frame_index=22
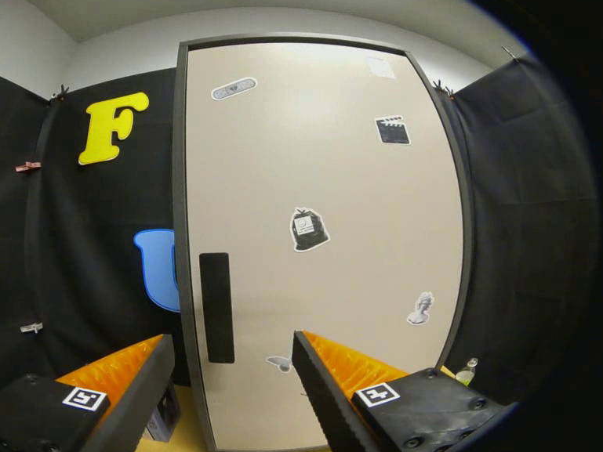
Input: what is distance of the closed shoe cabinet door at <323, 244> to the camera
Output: The closed shoe cabinet door at <323, 244> sits about 28.7 centimetres away.
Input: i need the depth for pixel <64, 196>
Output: Close to 61.5 centimetres.
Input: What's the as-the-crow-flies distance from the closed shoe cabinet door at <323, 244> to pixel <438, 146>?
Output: That's roughly 23.5 centimetres.
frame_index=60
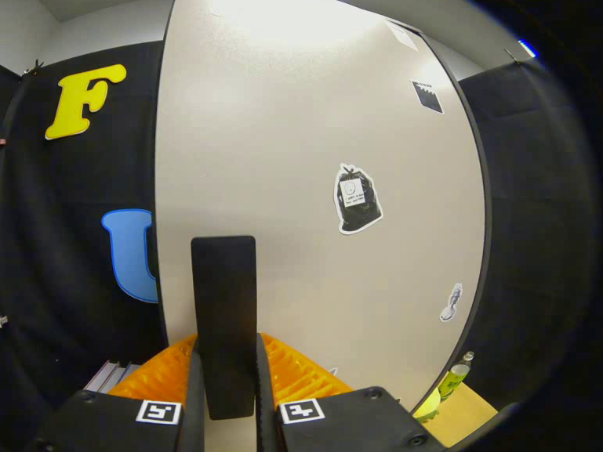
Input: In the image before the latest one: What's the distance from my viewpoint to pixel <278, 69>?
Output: I'd estimate 29.5 centimetres.
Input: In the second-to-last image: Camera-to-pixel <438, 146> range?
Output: Estimated at 31.4 centimetres.
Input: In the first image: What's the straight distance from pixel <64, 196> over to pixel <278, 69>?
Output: roughly 87.0 centimetres
